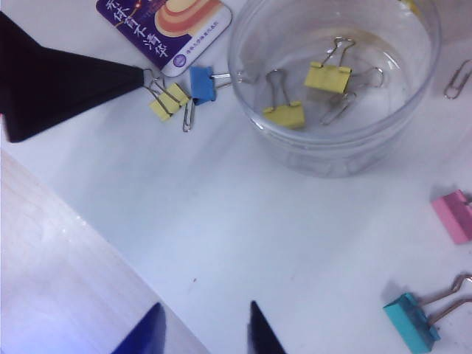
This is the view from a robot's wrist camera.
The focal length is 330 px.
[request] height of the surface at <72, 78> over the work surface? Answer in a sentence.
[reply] Its height is 6.8 centimeters.
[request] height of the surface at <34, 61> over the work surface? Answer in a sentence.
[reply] Its height is 8.7 centimeters.
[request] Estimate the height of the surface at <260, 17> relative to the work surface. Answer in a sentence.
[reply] It's 4.9 centimeters up.
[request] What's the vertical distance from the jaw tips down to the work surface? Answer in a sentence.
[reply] I'd estimate 11.2 centimeters.
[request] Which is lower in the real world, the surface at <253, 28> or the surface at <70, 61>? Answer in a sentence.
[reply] The surface at <253, 28> is lower.
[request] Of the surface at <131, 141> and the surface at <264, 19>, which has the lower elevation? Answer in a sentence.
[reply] The surface at <131, 141> is lower.
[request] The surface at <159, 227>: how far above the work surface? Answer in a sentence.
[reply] It's 0.0 centimeters up.
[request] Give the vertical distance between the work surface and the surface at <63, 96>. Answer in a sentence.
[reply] Its height is 7.0 centimeters.
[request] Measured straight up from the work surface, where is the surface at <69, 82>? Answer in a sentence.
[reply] It's 6.9 centimeters up.
